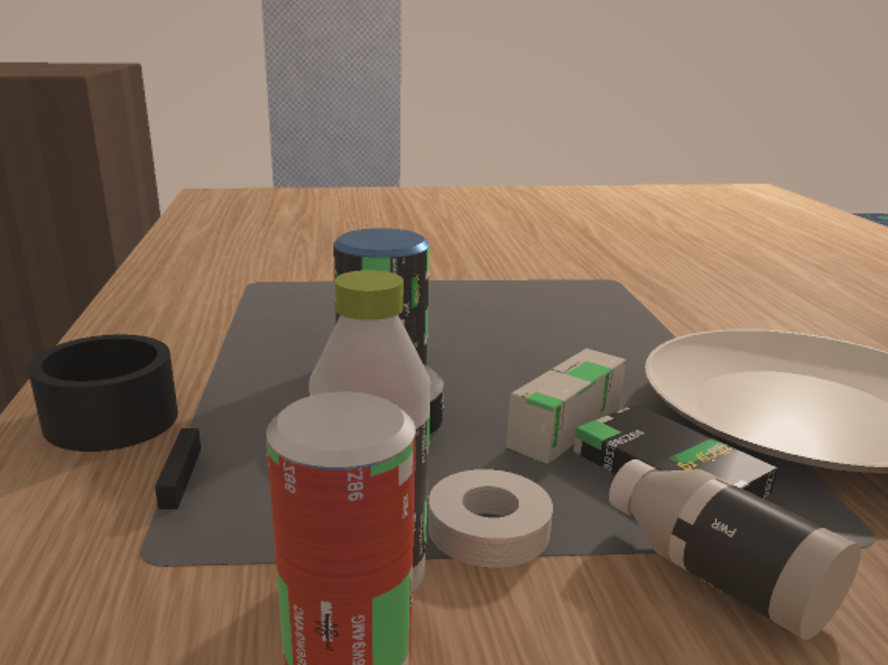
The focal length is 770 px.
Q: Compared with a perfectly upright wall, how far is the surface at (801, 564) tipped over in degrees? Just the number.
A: 46
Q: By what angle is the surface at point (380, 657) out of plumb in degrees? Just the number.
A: 0
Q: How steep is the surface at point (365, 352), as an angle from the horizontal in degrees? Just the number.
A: 64
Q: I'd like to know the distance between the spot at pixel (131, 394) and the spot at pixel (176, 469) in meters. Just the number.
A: 0.077
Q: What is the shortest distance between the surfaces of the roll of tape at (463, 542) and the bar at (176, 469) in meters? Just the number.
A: 0.148
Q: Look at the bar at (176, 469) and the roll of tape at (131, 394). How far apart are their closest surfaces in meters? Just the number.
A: 0.030
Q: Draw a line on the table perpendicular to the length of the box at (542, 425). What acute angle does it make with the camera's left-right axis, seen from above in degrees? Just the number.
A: 36
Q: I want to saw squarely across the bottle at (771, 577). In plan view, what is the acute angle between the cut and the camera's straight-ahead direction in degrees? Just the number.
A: 50
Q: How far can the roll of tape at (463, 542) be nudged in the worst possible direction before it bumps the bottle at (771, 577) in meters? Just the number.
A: 0.032
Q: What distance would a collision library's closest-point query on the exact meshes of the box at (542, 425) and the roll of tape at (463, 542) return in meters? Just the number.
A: 0.051
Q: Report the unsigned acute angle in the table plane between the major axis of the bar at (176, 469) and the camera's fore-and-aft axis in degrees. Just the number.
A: 6
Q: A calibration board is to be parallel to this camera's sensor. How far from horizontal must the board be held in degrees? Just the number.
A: 69
